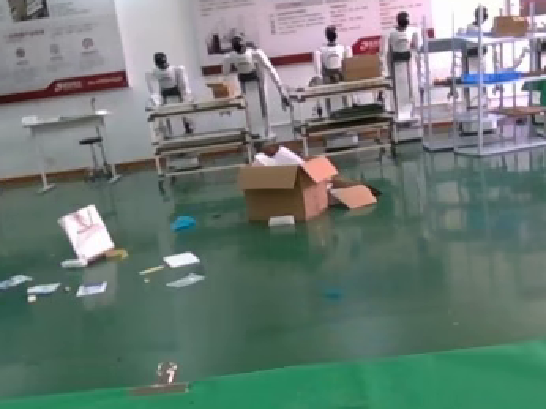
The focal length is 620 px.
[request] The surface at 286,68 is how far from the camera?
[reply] About 7.478 metres.
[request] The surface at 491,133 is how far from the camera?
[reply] About 6.868 metres.
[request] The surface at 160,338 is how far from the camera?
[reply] About 2.959 metres.
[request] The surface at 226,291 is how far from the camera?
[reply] About 3.499 metres.
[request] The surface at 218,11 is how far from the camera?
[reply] About 7.403 metres.
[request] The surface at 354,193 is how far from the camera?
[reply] About 4.624 metres.
